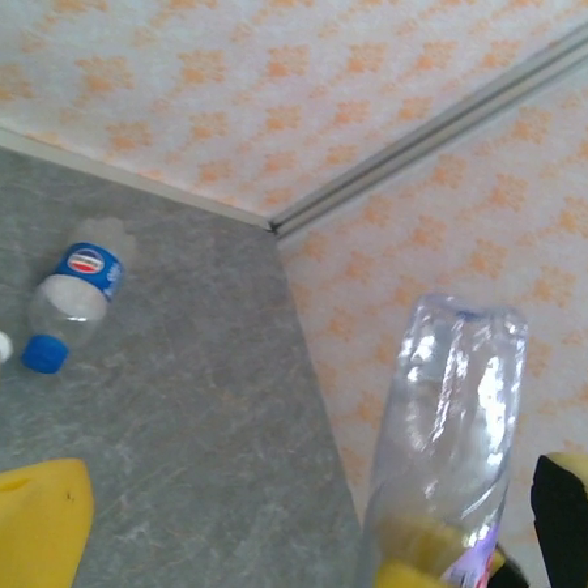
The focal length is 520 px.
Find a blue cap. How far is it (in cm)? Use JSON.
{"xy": [46, 352], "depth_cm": 40.1}
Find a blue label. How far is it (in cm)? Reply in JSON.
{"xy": [88, 263], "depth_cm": 44.5}
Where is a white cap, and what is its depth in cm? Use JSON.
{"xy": [0, 341], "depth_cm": 38.2}
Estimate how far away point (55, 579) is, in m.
0.083
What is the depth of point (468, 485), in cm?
20.0
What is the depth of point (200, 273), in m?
0.649
